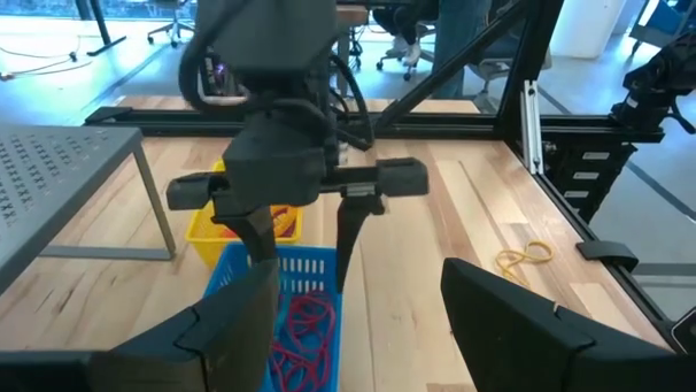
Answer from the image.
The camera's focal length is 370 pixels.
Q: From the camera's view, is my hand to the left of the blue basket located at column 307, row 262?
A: No.
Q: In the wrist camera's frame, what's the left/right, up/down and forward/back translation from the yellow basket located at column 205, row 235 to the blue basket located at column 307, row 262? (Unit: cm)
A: 11.2 to the right, 2.3 down and 4.1 back
